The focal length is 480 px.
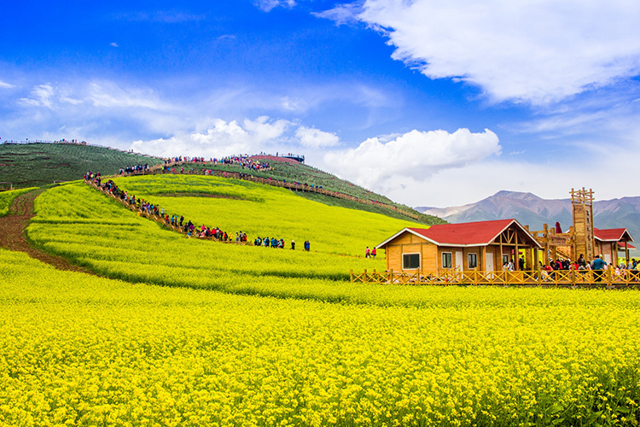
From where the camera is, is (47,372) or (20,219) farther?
(20,219)

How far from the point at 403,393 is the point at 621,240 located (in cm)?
4824

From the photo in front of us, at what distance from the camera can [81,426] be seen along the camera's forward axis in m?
8.98

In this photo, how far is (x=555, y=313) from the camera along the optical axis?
2008cm

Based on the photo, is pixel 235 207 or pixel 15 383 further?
pixel 235 207

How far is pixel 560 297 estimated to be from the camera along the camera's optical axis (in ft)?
82.6

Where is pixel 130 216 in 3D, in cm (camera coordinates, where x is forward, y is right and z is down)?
(5588, -2217, 35)

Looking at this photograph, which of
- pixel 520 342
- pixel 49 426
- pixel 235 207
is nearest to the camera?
pixel 49 426

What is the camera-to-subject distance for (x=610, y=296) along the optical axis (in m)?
25.0

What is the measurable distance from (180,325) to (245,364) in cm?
659

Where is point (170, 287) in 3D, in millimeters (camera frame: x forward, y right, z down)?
(33469, -10523, 5186)

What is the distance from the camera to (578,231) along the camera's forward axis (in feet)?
134

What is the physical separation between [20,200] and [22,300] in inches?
1509

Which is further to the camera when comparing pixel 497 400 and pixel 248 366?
pixel 248 366

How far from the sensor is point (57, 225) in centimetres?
4800

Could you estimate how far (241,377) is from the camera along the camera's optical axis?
37.2 ft

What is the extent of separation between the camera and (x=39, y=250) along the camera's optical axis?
1613 inches

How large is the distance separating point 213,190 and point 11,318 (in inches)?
2388

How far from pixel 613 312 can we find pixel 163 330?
57.8ft

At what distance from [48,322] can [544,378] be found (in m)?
17.4

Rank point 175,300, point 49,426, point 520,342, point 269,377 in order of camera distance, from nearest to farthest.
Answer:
point 49,426
point 269,377
point 520,342
point 175,300

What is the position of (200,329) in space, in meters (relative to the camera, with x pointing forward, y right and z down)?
(17.16, -4.32, 4.16)

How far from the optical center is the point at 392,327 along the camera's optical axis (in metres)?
17.8
